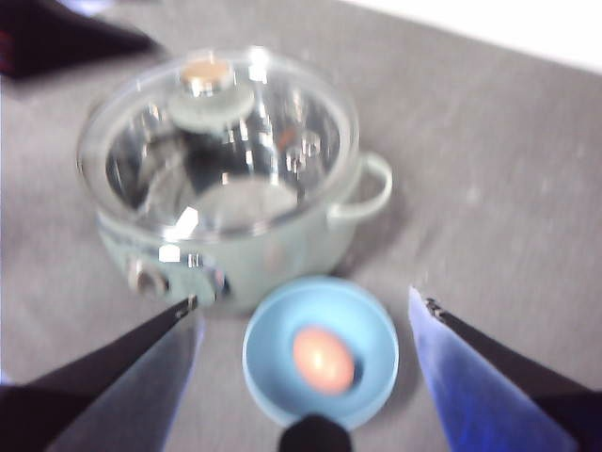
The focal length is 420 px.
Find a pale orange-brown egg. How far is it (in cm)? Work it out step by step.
Location: (322, 358)
Opposite edges: (299, 331), (346, 388)
Span in pixels = sqrt((346 - 299)^2 + (388 - 331)^2) = 74 px
Real span: about 5.9 cm
Distance = focal length * real span / span in pixels = 420 * 5.9 / 74 = 33.5 cm
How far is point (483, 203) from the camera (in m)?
0.494
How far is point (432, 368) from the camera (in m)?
0.115
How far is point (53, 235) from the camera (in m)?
0.474
